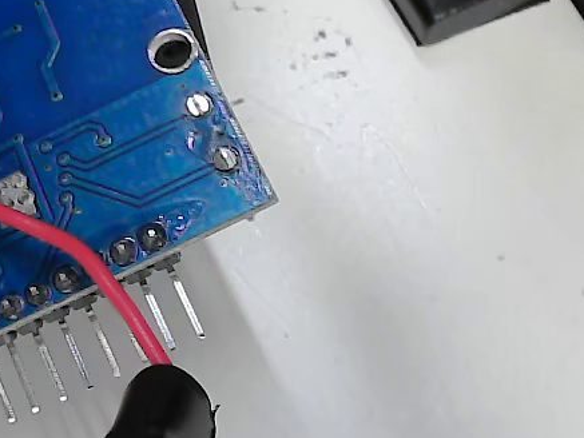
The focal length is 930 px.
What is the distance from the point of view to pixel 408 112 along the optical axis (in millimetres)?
227

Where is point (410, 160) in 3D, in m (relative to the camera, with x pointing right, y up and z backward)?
(0.029, 0.014, -0.224)

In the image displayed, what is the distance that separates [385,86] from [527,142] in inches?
1.52

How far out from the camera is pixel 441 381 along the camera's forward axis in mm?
209

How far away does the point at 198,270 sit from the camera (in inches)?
8.60

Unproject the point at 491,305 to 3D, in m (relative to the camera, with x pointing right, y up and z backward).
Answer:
(0.047, -0.021, -0.214)

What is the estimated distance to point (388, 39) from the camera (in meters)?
0.233

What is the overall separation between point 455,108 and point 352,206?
0.037m

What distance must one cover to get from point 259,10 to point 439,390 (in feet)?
0.351

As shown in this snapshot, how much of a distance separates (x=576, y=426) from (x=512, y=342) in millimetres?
27

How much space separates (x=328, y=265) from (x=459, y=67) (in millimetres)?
62

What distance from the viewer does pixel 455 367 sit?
8.27 inches

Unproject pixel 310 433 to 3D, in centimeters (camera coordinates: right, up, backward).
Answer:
(0.4, -4.9, -20.7)

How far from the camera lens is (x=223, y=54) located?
23.3cm

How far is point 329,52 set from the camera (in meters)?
0.232

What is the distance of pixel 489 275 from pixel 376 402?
0.041 metres

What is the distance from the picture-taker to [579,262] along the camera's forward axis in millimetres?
216

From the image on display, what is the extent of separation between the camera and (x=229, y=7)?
0.237m
